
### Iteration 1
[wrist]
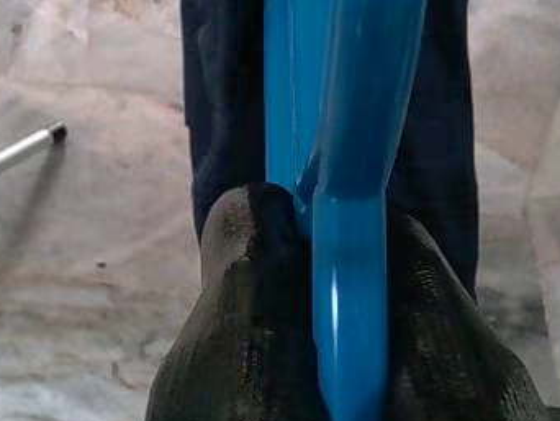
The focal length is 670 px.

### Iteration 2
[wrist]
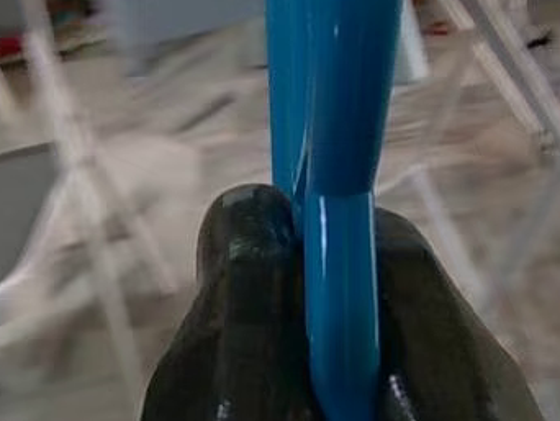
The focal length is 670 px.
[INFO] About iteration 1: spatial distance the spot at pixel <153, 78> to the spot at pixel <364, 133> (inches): 40.0
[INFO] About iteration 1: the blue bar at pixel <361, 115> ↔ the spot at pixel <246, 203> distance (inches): 1.1

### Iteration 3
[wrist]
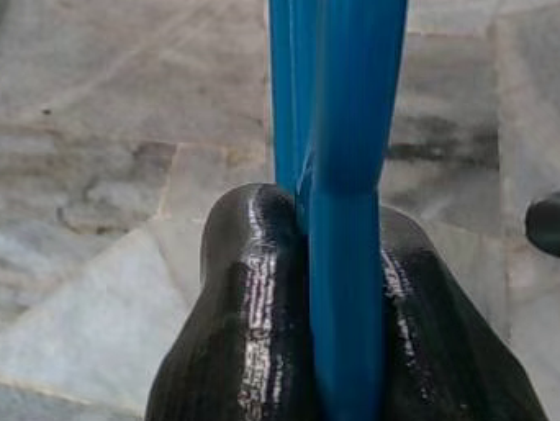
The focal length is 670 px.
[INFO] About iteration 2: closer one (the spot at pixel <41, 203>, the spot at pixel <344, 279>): spot at pixel <344, 279>
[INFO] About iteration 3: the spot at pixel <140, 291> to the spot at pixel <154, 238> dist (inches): 2.5
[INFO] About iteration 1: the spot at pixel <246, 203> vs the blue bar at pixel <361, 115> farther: spot at pixel <246, 203>
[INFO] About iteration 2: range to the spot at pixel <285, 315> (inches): 2.6
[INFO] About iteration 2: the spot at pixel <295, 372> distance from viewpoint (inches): 2.5
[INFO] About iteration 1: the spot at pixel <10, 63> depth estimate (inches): 41.9
